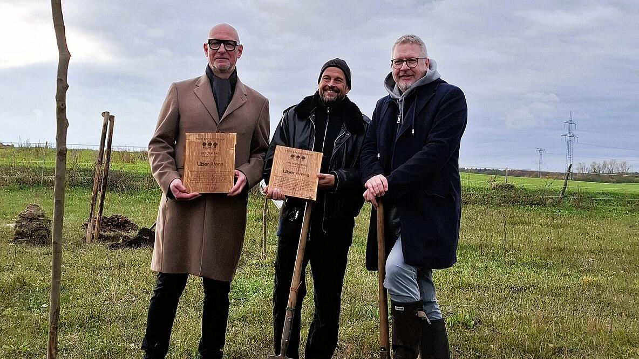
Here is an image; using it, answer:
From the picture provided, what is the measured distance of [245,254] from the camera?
8.04 m

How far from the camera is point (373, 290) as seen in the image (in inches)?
234

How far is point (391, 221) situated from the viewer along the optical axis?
11.3 feet

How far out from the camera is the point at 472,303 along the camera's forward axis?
5.76m

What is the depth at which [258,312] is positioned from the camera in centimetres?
509

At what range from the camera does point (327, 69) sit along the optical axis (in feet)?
11.8

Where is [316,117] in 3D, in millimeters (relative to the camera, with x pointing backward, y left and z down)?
(-3701, 21, -439)

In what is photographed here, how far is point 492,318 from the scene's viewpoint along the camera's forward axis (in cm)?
509

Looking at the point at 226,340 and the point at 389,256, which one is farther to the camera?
the point at 226,340

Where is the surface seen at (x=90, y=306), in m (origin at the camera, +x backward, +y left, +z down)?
(-5.08, 2.22, 1.23)

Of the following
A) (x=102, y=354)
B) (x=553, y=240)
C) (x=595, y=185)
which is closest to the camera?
(x=102, y=354)

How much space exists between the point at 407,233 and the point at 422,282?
406 millimetres

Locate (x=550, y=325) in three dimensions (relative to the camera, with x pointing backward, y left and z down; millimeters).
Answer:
(-4871, -2139, 1359)

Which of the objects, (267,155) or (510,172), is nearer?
(267,155)

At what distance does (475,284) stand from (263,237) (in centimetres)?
309

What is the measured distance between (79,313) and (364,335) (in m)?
2.62

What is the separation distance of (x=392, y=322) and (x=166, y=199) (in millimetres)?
1738

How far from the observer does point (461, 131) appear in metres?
3.30

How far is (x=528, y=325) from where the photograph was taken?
4.85m

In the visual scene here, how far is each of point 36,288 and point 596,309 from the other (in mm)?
6093

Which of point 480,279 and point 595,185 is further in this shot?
point 595,185

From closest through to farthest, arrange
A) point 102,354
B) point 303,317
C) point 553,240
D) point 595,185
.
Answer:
point 102,354
point 303,317
point 553,240
point 595,185

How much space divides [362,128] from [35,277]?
4.52m
